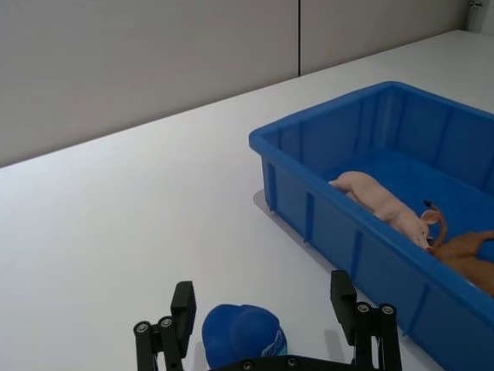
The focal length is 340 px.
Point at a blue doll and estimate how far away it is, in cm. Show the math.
Pixel: (242, 335)
Endpoints: (202, 339), (279, 324)
Size in pixels = sqrt((279 - 202)**2 + (339 - 324)**2) = 78 px
Real size ~ 4.2 cm
Distance from the camera = focal length * real size / size in pixels = 340 * 4.2 / 78 = 18.3 cm
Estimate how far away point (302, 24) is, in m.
0.520
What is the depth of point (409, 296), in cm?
18.0
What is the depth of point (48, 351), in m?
0.203
